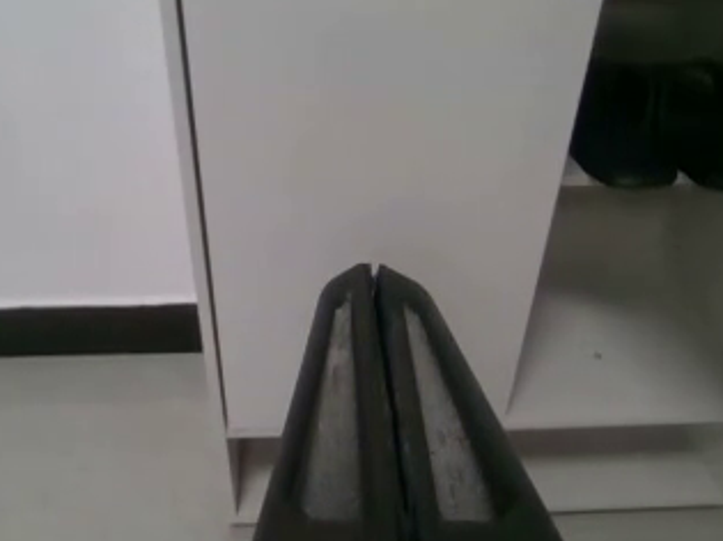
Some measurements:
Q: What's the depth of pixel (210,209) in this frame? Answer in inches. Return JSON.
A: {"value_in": 17.1}
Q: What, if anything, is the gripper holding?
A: The gripper isn't holding anything.
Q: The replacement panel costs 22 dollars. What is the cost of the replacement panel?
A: 22 dollars
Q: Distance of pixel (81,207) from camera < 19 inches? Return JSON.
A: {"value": false}
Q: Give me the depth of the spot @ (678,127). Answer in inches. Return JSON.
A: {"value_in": 22.3}
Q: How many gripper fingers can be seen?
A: Two fingers
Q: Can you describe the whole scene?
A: A white cabinet stands on a pale floor beside a white wall with a dark baseboard. Its flat front panel fills the middle of the view, and open shelving on the right holds dark items. A dark gripper with grey inserts points toward the cabinet from below.
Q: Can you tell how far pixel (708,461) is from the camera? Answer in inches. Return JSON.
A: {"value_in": 27.1}
